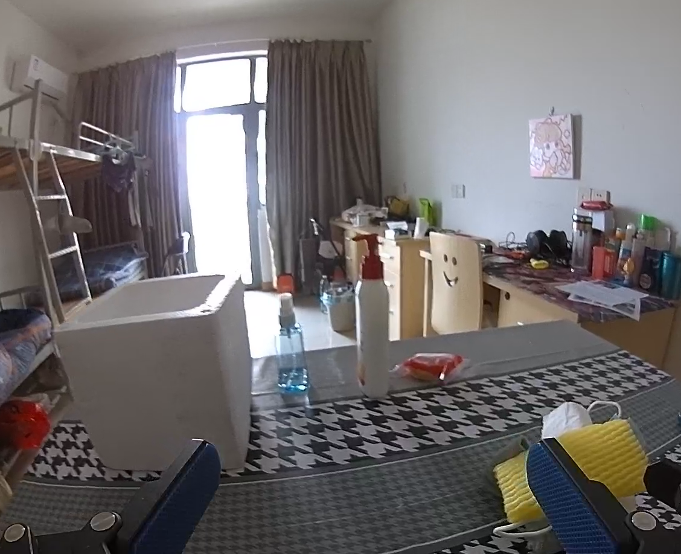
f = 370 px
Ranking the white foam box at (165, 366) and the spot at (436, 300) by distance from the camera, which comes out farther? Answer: spot at (436, 300)
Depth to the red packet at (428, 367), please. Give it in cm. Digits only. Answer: 46.6
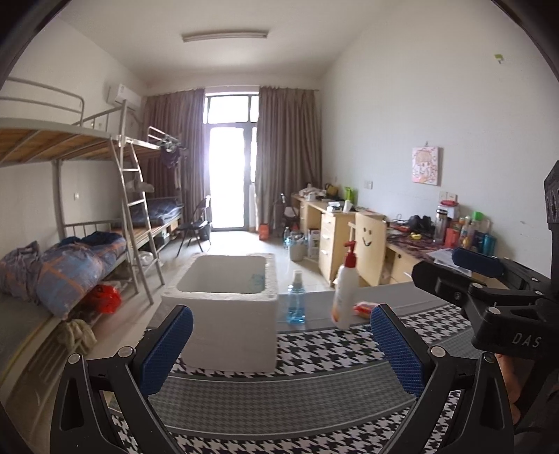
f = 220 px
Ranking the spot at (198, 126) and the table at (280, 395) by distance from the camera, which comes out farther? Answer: spot at (198, 126)
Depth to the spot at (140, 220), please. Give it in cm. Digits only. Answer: 234.7
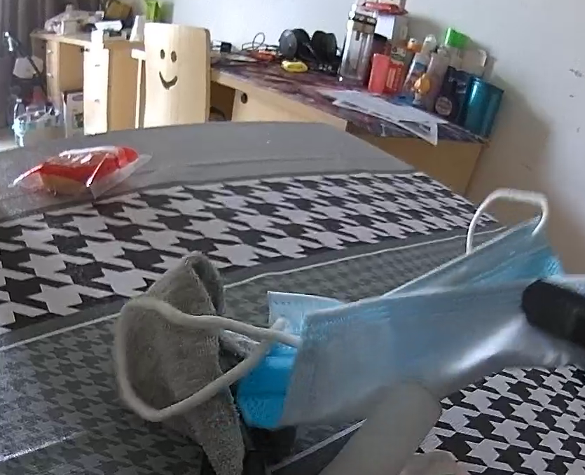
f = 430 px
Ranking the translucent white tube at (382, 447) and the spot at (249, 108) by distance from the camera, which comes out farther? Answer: spot at (249, 108)
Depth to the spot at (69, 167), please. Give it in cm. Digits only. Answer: 28.3
